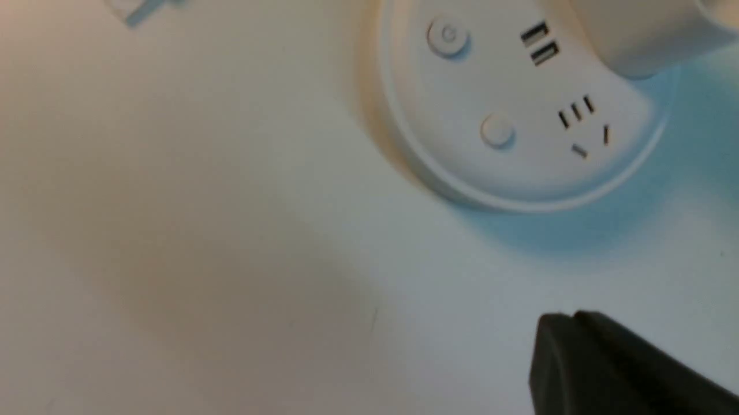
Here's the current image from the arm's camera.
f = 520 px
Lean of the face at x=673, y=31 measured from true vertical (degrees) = 0
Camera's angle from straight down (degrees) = 8
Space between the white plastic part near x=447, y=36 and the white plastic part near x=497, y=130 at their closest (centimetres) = 2.8
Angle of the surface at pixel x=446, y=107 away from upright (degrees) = 87
